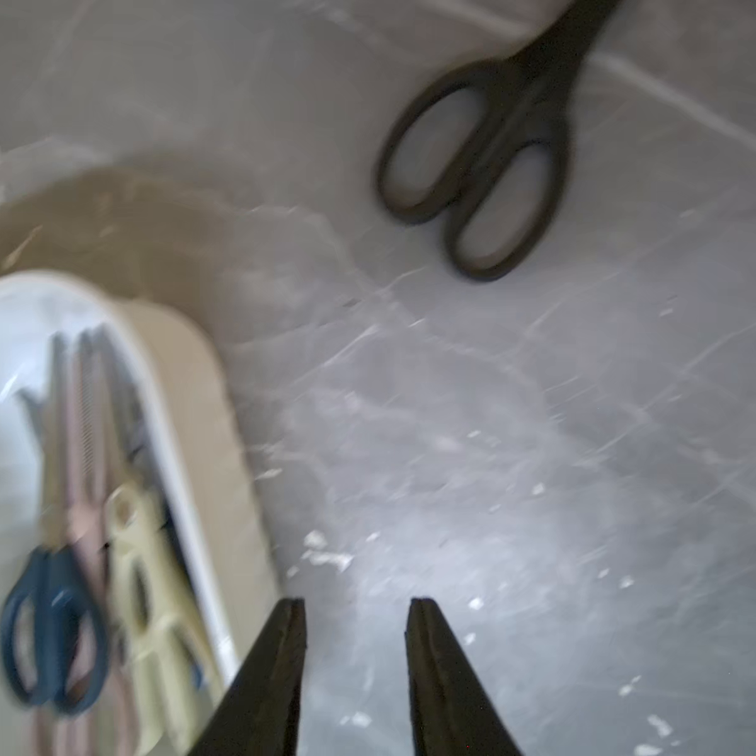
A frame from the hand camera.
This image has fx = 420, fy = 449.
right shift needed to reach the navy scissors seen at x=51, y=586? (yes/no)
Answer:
No.
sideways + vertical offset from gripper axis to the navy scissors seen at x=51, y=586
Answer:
13.9 cm left and 8.2 cm down.
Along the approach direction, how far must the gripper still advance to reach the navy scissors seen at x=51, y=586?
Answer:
7.4 cm.
